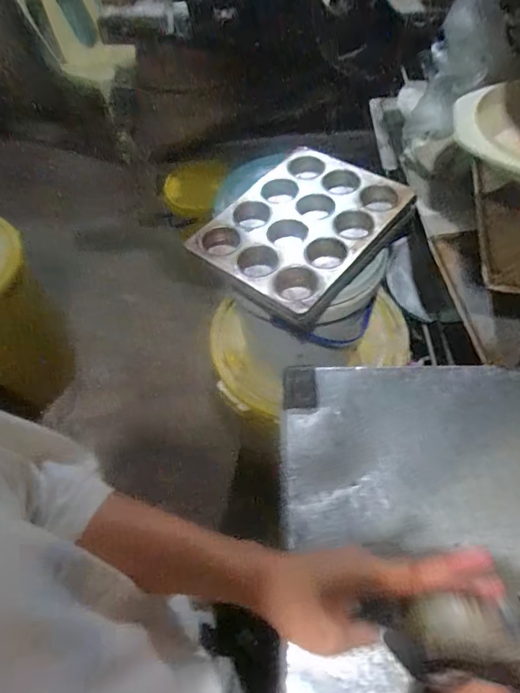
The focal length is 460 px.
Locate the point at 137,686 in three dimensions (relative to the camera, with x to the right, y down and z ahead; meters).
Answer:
(-0.080, 0.222, 0.300)

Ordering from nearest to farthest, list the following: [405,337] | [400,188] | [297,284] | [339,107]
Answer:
[297,284]
[400,188]
[405,337]
[339,107]

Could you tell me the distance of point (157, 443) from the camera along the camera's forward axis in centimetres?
156.1

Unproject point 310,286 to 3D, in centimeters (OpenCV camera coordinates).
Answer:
(7.5, -9.1, 69.1)

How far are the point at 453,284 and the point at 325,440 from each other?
46.6 centimetres

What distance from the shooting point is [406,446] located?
0.57 metres

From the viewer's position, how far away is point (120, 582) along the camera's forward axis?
34.2 centimetres

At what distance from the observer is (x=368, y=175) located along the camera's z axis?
79.9cm

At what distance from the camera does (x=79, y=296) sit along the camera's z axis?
1.92 m

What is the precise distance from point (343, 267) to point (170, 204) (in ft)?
4.44

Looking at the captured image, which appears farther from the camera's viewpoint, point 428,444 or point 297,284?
point 297,284

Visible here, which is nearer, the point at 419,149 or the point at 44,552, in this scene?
the point at 44,552

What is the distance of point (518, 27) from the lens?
85.3cm

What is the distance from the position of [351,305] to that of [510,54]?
62.7cm

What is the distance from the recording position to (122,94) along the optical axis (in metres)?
1.51

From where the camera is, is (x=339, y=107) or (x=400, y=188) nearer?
(x=400, y=188)

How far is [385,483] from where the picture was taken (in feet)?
1.79

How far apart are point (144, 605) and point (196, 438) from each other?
1185 millimetres

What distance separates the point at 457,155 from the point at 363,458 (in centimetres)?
71.2

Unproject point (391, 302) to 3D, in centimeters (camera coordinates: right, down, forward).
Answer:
(30.5, -10.2, 106.7)

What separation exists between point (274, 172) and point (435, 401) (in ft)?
1.57

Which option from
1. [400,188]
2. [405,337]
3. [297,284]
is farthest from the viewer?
[405,337]

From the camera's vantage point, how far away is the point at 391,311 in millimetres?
1068
